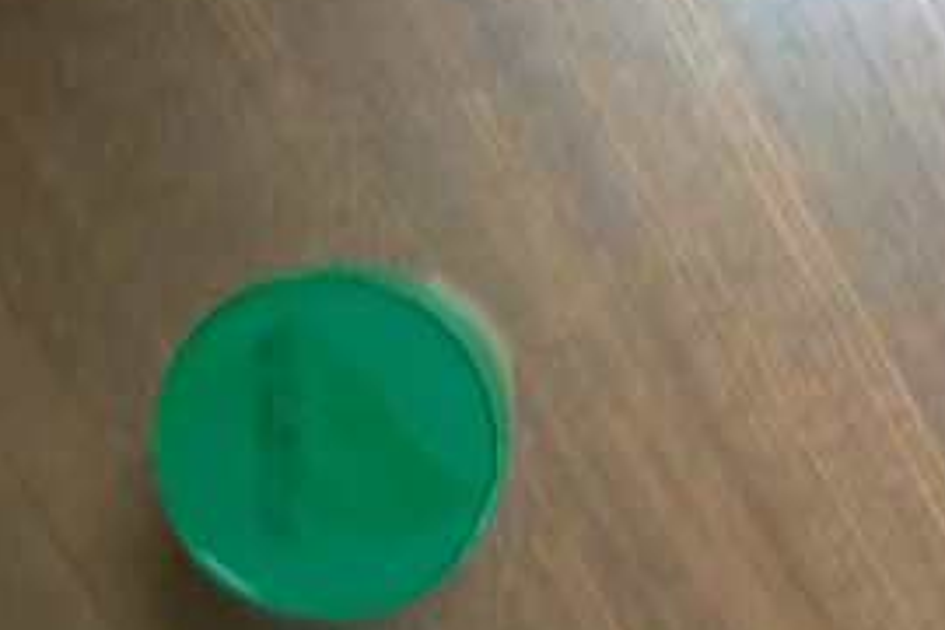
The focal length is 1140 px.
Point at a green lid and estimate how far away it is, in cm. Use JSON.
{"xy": [327, 442], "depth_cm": 21.1}
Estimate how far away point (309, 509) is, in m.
0.214
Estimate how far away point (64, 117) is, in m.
0.281
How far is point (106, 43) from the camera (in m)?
0.278
